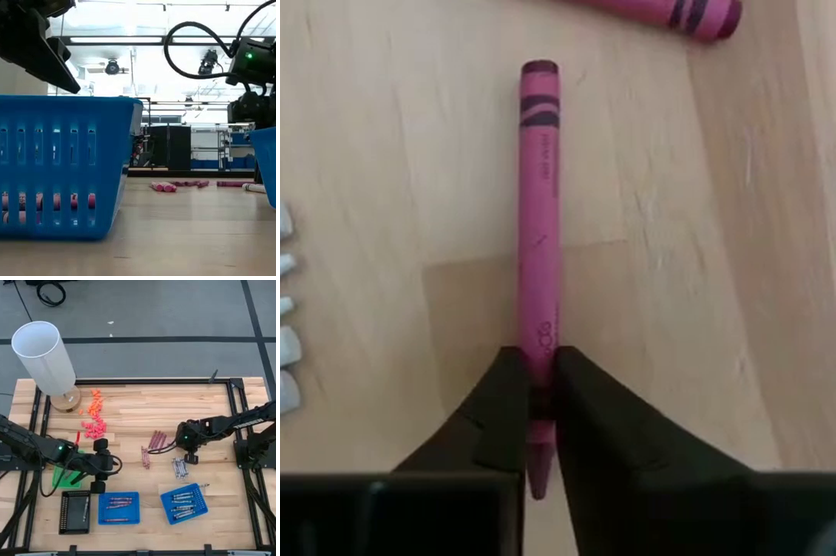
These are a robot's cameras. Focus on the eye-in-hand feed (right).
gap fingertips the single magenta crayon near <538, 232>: 31 mm
